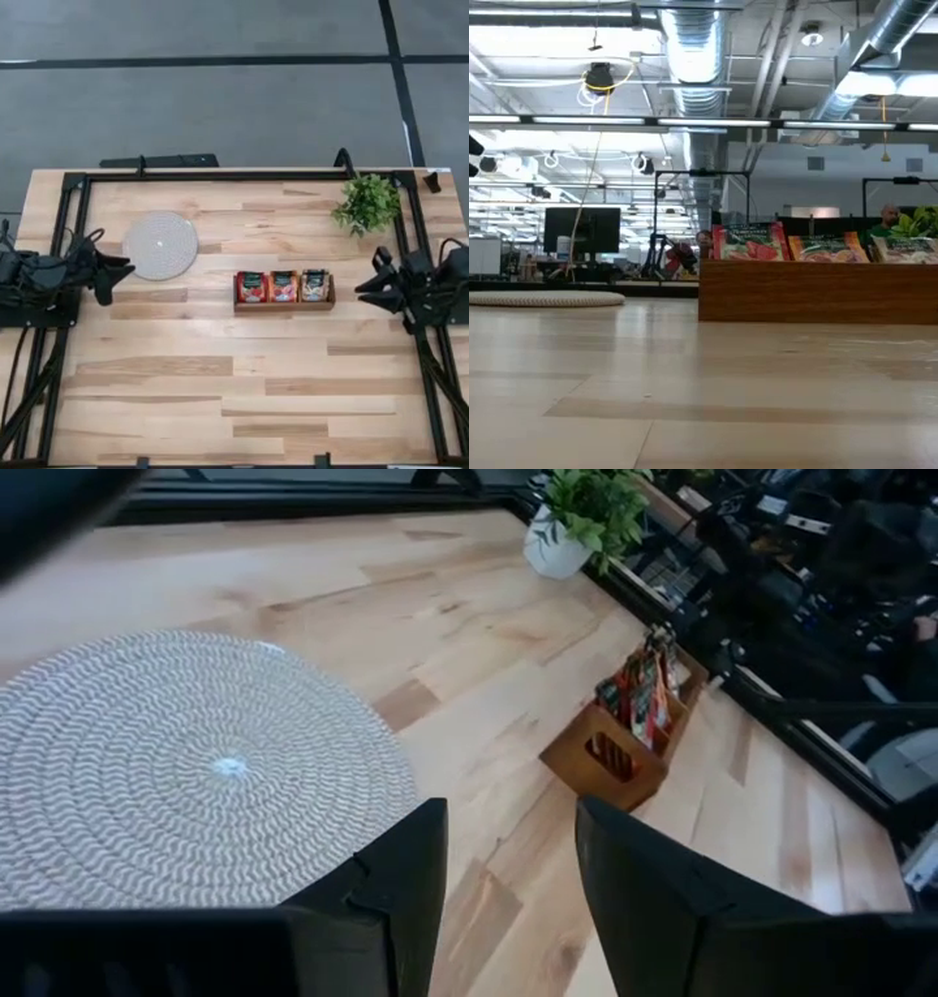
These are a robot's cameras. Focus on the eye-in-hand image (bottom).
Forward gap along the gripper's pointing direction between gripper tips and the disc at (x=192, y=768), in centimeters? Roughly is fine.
about 11 cm

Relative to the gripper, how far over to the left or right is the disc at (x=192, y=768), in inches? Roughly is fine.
6 in left

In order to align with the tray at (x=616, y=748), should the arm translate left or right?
right

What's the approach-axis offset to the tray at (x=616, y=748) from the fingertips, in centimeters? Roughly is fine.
about 22 cm

